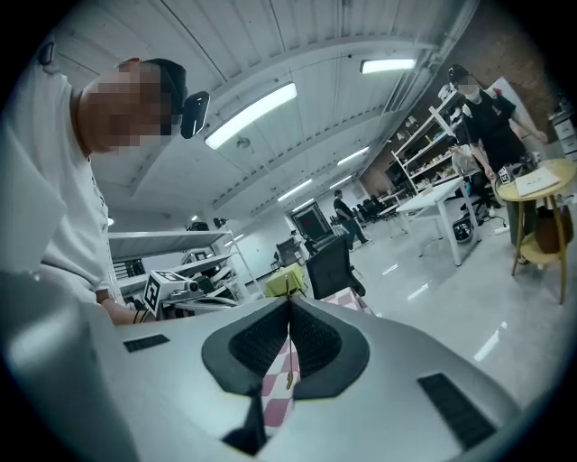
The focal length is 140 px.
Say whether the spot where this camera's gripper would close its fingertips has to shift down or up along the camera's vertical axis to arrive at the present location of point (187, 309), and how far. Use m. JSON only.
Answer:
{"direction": "down", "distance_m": 0.082}

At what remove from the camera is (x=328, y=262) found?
897mm

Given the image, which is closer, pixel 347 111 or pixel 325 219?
pixel 347 111

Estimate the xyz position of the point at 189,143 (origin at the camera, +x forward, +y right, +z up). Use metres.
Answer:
(1.370, -1.321, 1.147)

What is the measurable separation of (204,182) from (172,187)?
1.899 ft

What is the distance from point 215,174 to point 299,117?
181.1cm

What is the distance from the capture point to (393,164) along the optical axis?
3552 mm

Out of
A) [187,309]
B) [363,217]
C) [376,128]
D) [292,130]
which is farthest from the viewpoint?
[363,217]

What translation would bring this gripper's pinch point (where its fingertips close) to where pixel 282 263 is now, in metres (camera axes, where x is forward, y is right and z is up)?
(4.734, -0.232, -1.183)

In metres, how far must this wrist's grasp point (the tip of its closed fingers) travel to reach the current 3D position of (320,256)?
0.77

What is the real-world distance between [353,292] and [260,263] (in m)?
4.32

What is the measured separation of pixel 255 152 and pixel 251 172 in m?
0.59

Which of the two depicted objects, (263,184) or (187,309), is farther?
(263,184)

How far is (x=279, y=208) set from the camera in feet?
14.63

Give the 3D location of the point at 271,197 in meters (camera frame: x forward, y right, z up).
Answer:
(4.355, -0.572, 1.059)

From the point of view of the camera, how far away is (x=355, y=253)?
339.5cm

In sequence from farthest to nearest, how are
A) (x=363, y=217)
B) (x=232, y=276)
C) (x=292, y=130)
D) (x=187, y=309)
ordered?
(x=363, y=217), (x=292, y=130), (x=232, y=276), (x=187, y=309)

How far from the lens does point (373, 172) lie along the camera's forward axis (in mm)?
4093

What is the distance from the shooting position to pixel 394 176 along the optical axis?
12.783 ft

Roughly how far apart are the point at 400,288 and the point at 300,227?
3.55 metres

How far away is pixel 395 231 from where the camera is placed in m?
2.98

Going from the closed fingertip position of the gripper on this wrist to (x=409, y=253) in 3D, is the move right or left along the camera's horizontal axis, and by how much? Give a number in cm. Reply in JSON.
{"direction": "right", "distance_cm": 196.7}

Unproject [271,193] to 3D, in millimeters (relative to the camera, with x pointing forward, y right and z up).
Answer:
(4136, -545, 1122)

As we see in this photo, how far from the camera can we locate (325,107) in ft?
6.25

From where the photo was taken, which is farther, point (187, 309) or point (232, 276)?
point (232, 276)

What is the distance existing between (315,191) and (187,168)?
3.58m

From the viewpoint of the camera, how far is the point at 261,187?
3.47m
